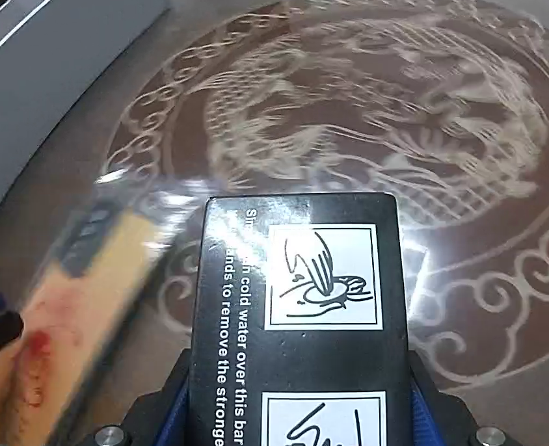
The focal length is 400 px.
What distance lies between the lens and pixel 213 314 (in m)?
0.105

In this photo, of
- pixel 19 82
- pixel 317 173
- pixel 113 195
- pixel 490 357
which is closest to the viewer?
pixel 490 357

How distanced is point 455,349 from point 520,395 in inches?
1.08

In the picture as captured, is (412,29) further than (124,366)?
Yes

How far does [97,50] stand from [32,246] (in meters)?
0.191

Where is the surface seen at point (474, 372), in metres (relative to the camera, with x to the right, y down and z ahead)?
(0.063, 0.047, 0.110)

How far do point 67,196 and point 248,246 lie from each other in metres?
0.159

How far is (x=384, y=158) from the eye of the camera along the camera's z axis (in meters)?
0.166

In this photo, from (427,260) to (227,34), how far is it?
0.717 ft

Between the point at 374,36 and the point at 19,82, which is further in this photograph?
the point at 19,82

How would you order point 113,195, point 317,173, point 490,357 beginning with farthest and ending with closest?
1. point 113,195
2. point 317,173
3. point 490,357

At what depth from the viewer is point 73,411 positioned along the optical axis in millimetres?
142

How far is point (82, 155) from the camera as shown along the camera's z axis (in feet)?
0.779

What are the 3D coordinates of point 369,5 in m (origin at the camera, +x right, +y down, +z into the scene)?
(0.063, -0.152, 0.243)

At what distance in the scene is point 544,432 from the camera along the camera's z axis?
0.091 m

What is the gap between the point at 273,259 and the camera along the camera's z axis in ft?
0.367

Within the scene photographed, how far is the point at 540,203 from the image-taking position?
0.436 ft

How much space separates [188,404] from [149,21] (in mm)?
357

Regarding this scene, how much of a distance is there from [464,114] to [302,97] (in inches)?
3.24

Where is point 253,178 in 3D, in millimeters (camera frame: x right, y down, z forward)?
(-10, -20, 180)

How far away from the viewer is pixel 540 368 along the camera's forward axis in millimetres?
103

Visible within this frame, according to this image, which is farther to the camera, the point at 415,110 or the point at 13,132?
the point at 13,132

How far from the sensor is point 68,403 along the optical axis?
14.5cm
